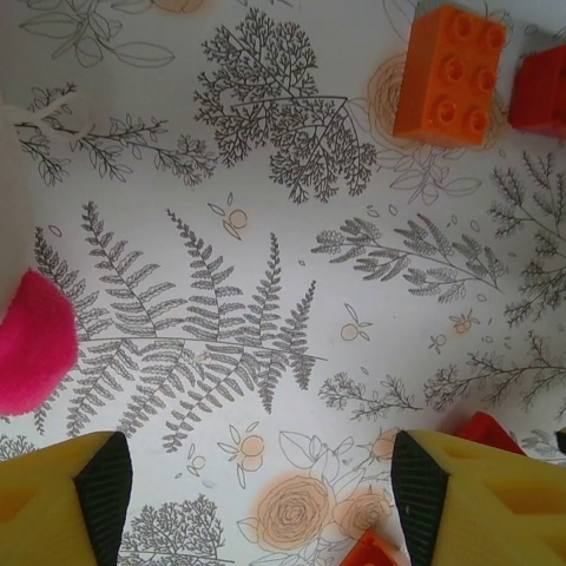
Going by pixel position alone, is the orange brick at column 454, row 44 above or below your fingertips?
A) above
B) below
A
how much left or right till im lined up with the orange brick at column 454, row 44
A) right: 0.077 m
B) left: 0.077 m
A
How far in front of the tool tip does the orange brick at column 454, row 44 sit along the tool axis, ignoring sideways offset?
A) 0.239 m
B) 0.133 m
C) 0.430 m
B
